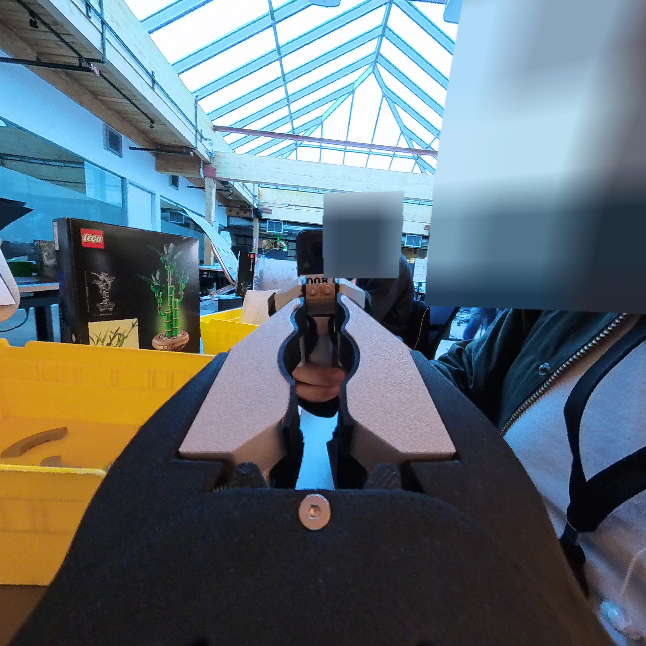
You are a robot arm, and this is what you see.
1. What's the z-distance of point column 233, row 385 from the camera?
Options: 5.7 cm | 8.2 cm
8.2 cm
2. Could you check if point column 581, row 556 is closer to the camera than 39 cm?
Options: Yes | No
Yes
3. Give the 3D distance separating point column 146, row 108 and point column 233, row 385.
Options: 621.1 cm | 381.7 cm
621.1 cm
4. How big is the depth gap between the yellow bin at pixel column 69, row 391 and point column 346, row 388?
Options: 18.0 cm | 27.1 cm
27.1 cm
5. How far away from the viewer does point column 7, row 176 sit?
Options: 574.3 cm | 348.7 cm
348.7 cm
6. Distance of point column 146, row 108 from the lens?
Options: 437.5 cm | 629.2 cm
437.5 cm
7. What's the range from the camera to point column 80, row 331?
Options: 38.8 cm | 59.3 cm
38.8 cm
